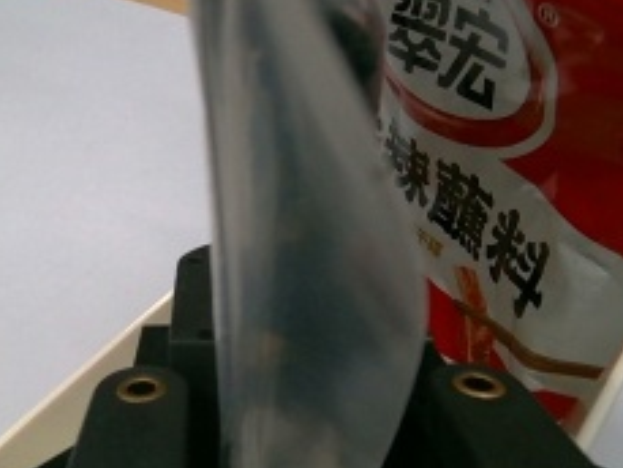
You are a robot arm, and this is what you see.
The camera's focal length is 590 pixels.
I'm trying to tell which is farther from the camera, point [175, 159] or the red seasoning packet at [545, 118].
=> point [175, 159]
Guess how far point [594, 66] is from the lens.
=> 5.2 inches
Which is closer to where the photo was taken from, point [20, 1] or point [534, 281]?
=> point [534, 281]
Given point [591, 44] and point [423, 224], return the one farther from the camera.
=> point [423, 224]
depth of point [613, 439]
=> 10.2 inches
